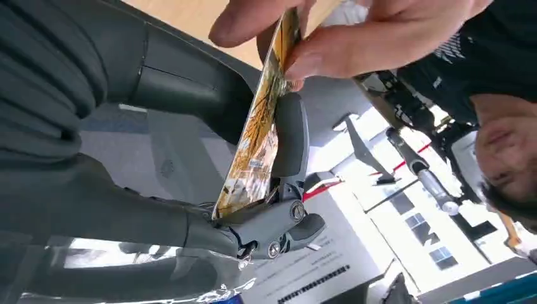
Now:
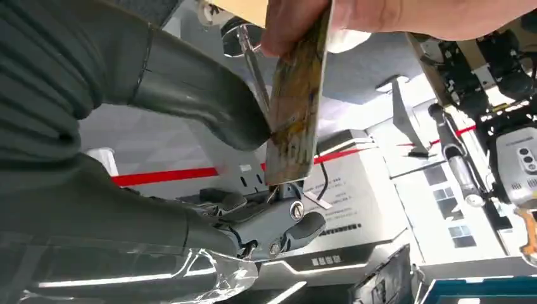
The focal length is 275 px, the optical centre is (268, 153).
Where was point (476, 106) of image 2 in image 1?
[426, 122]
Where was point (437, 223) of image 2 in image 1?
[418, 251]
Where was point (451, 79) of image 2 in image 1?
[398, 103]
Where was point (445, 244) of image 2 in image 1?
[431, 269]
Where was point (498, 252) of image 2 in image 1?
[482, 263]
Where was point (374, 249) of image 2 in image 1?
[369, 289]
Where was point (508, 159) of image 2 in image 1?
[466, 162]
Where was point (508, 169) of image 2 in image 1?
[469, 170]
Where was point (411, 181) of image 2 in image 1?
[383, 211]
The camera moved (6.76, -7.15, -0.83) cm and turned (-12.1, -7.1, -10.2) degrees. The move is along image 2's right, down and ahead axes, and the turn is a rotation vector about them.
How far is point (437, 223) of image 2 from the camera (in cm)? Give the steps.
Match in image 1: (418, 251)
Lens distortion: small
Corrected for the turn = (418, 251) rotated by (12.1, 7.1, 10.2) degrees = (439, 222)
Shift in x = 439 - 437 = 2 px, too small to triangulate
Depth ~ 523.1 cm
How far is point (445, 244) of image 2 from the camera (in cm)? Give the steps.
Match in image 1: (431, 269)
Lens distortion: small
Corrected for the turn = (431, 269) rotated by (12.1, 7.1, 10.2) degrees = (447, 241)
Shift in y = 241 - 244 = -3 px, too small to triangulate
Depth ~ 513.6 cm
